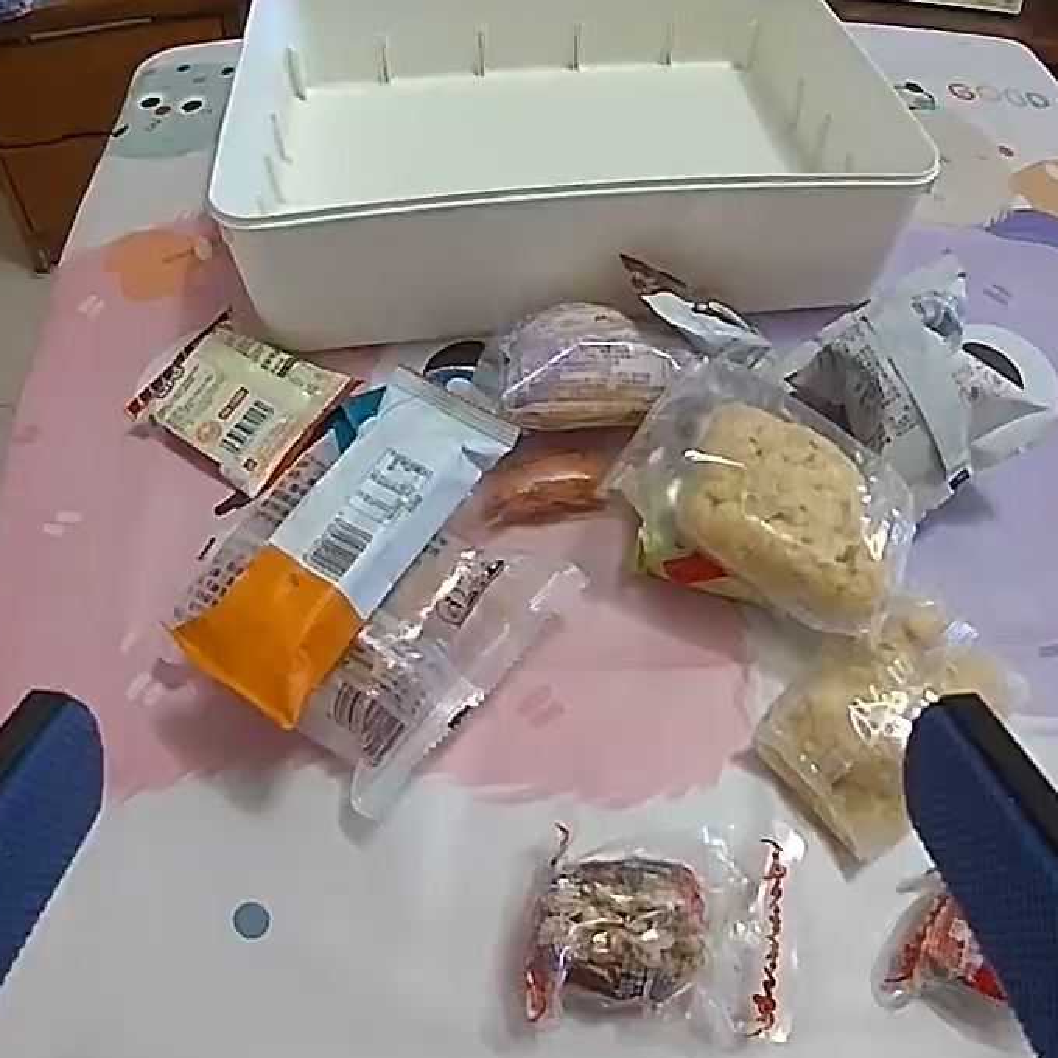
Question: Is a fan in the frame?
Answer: No.

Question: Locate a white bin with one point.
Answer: (578, 156)

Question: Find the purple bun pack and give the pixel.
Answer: (578, 381)

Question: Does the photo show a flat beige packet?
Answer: Yes.

